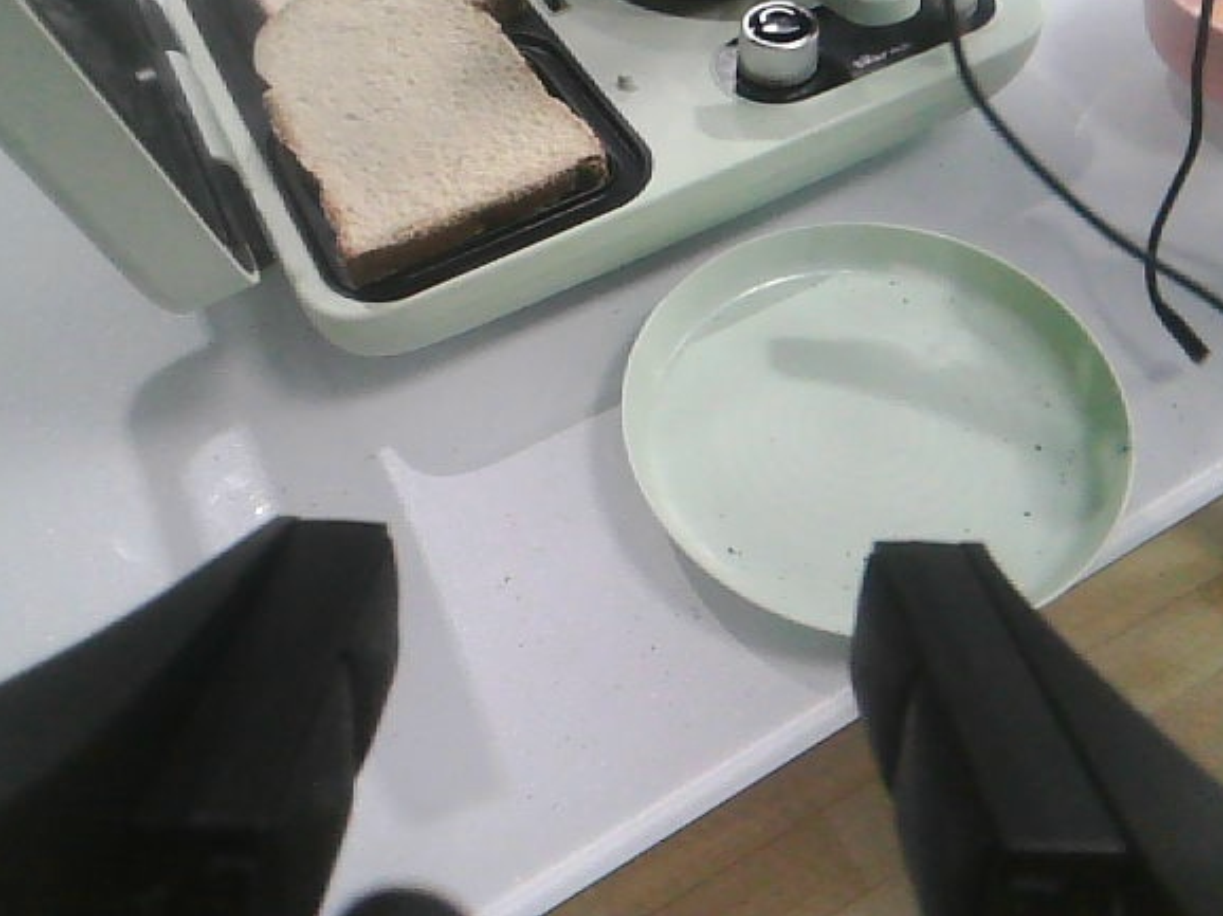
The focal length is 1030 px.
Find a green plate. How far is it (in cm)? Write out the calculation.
Pixel: (843, 388)
Endpoints: (633, 463), (1115, 383)
Size in the image = sqrt((1115 - 633)^2 + (463 - 383)^2) = 489 px
Real size ≈ 18.3 cm
Distance = focal length * real size / size in the image = 1030 * 18.3 / 489 = 38.5 cm
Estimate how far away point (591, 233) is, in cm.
39.5
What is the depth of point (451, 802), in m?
0.33
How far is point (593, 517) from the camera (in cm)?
38.8
